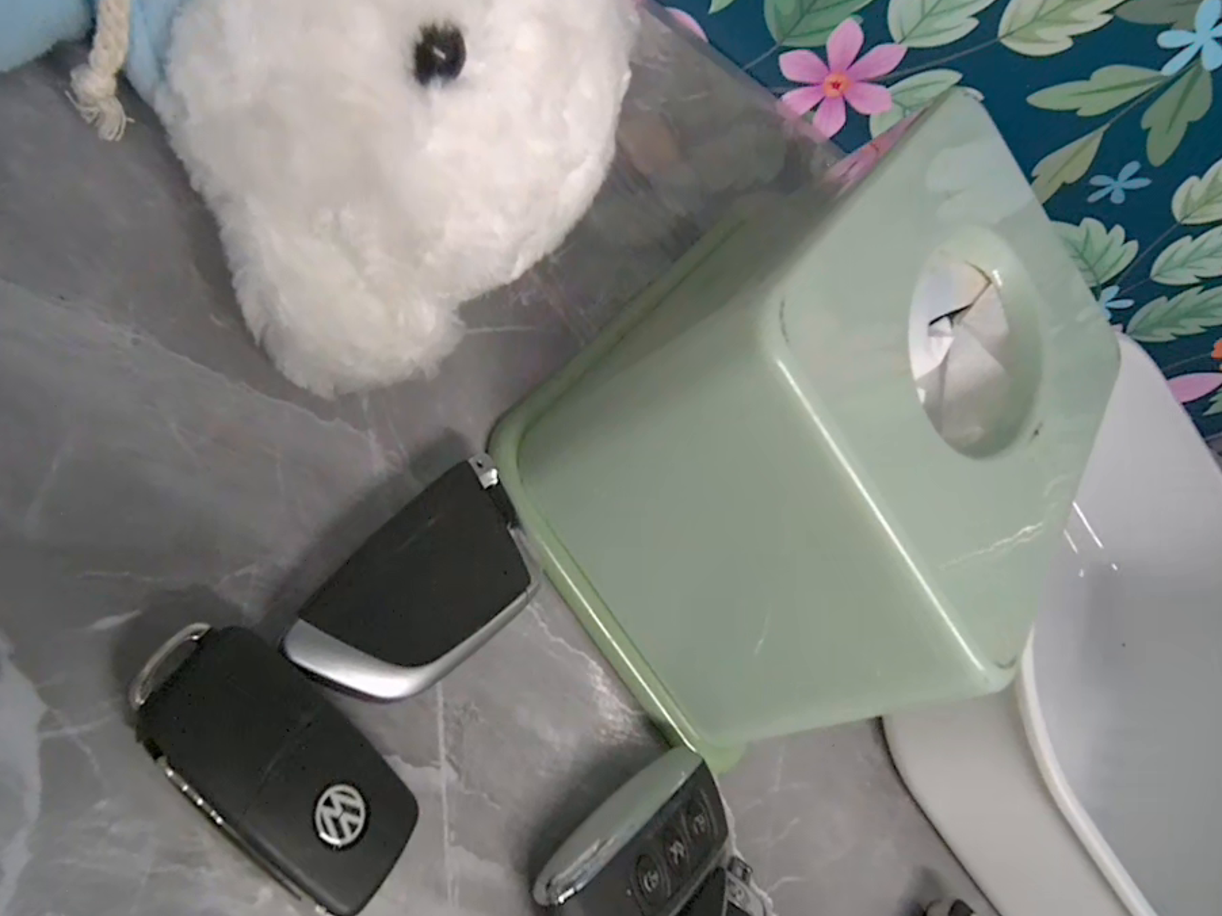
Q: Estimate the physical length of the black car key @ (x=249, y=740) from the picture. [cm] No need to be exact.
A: 7 cm
